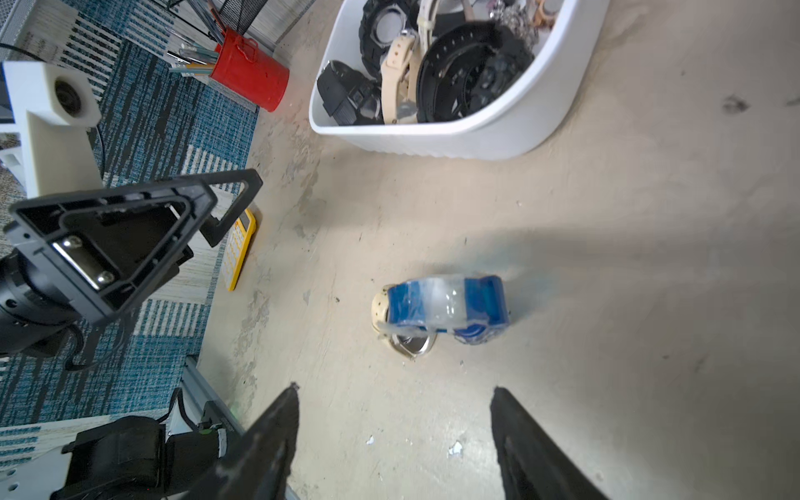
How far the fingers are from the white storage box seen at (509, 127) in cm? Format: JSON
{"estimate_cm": 14.0}
